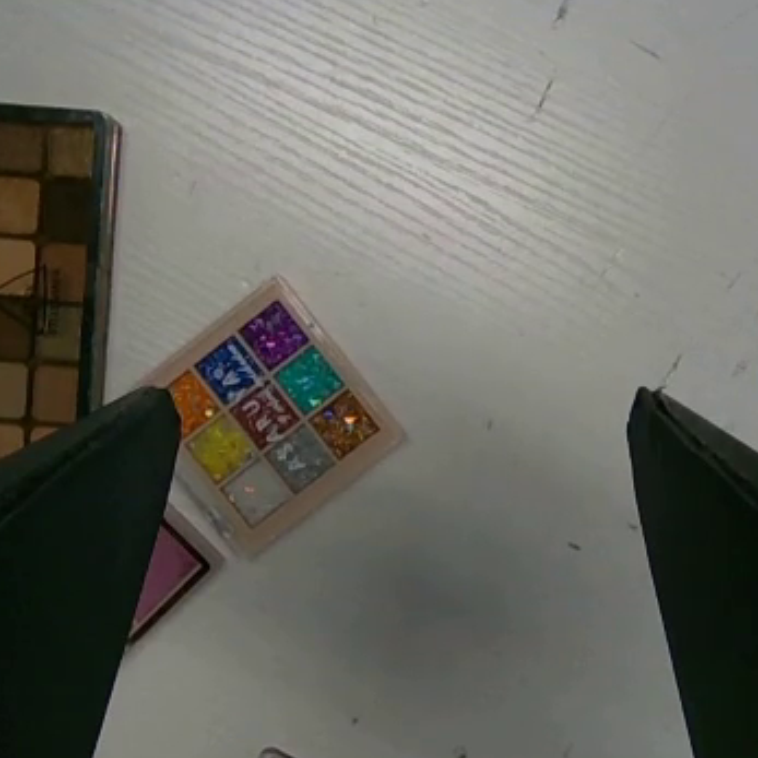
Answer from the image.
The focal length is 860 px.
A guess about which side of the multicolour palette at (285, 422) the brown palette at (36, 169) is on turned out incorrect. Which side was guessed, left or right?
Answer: right
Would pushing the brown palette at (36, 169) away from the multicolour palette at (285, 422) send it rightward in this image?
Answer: no
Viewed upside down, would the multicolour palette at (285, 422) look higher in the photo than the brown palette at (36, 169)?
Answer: yes
